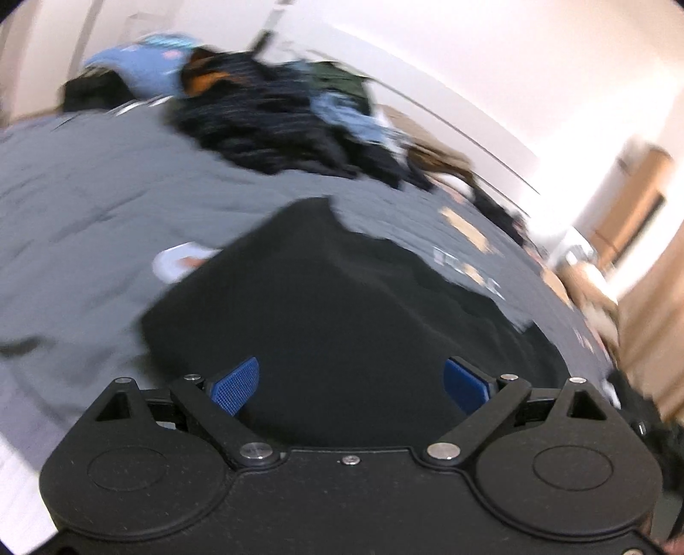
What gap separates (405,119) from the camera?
1456 mm

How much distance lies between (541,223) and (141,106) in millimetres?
2282

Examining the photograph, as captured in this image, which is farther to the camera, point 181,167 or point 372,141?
point 372,141

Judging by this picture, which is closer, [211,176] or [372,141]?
[211,176]

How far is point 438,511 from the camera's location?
0.045m

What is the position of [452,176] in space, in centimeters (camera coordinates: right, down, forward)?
(53.5, -55.1, 156.4)

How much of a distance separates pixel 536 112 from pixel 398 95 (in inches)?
35.85

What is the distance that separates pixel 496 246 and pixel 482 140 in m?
1.001

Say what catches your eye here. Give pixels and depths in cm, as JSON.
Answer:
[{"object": "black garment", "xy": [342, 307], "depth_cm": 25.5}, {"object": "grey quilted bed", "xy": [98, 188], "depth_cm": 25.5}]

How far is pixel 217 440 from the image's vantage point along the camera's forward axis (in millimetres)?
64

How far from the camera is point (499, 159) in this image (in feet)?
5.722

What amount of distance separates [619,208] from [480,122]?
122.7cm

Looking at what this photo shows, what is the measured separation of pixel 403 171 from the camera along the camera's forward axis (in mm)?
928

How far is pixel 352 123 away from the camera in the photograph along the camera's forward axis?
797 millimetres

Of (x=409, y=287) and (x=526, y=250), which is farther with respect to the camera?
(x=526, y=250)

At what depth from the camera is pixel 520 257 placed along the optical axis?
117.6 centimetres

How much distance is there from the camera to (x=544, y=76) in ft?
4.729

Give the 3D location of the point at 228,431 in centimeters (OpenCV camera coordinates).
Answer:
(-3.0, 3.7, 6.8)
